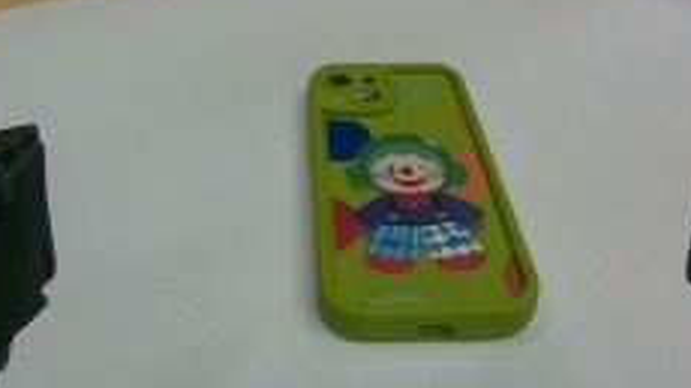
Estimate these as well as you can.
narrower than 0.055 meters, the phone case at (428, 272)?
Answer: No.
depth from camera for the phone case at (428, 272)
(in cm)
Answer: 22.5 centimeters.
